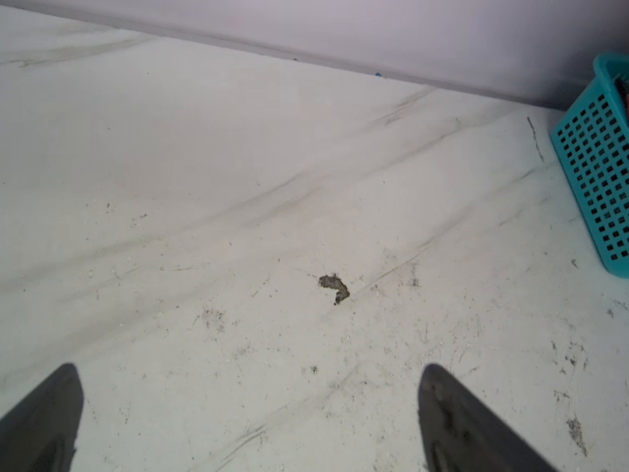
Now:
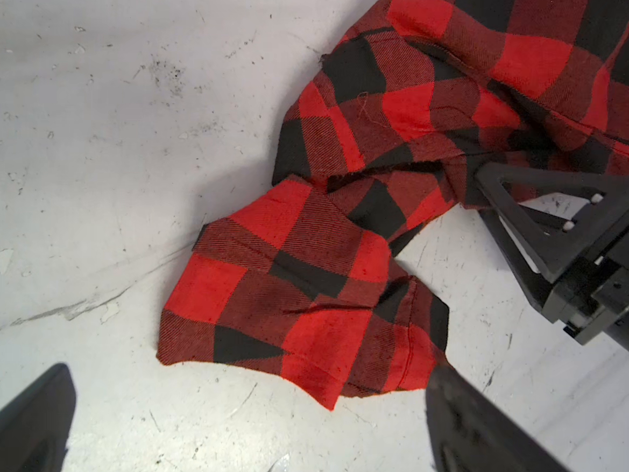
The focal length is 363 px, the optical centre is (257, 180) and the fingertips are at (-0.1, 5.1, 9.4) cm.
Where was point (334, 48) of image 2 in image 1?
[327, 272]
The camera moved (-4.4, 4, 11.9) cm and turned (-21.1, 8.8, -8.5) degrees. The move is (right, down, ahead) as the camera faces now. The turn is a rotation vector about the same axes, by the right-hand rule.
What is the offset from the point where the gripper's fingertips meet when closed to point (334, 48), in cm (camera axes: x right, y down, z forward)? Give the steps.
In image 1: (327, 272)
Lens distortion: small, but non-square pixels can throw off triangulation
Estimated depth ≈ 24.8 cm
Right of the camera ≈ 5.3 cm
Down from the camera ≈ -8.5 cm
Offset = (right, down, depth) - fingertips = (5.3, -8.5, 24.8) - (-0.1, 5.1, 9.4) = (5.4, -13.6, 15.4) cm
Is that point where the fingertips would close? no
